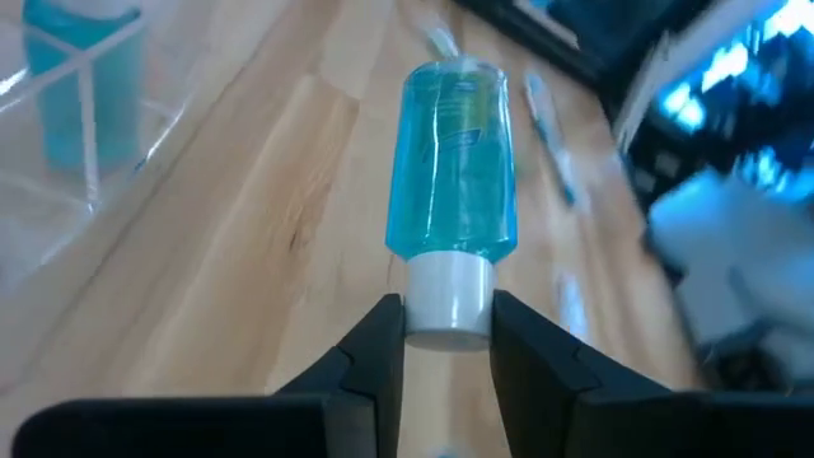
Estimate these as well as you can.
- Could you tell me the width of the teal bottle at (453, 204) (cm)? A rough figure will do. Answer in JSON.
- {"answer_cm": 3}
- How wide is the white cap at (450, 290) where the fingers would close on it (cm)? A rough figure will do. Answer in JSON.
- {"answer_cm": 2}
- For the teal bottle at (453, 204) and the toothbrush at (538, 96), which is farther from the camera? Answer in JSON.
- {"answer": "toothbrush"}
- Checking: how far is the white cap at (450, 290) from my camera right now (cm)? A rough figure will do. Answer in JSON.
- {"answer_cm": 10}
